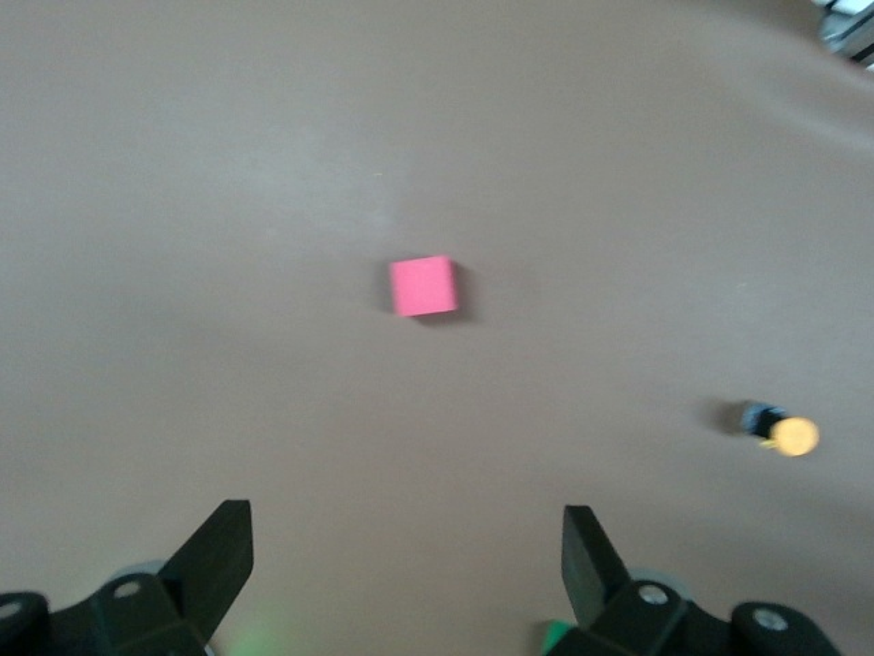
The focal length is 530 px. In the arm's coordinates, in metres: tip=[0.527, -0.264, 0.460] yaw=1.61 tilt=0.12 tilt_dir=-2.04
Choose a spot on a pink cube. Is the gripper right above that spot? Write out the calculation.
Pink cube: at (424, 286)
Where the gripper would land: (475, 374)
Error right in the image: about -0.051 m
Error up in the image: about 0.102 m
Image right, in the arm's axes = (cos(yaw), sin(yaw)) = (cos(1.61), sin(1.61)) = (-0.039, 0.999)
Image up, in the arm's axes = (-sin(yaw), cos(yaw)) = (-0.999, -0.039)
Move = error right * image right + error up * image up = -0.051 * (-0.039, 0.999) + 0.102 * (-0.999, -0.039) = (-0.100, -0.055) m
Goal = tip + move = (0.527, -0.264) + (-0.100, -0.055) = (0.427, -0.319) m
Distance to move = sqrt((-0.100)^2 + (-0.055)^2) = 0.114 m
Lined up (within 0.02 m)? 0.114 >= 0.02, so no
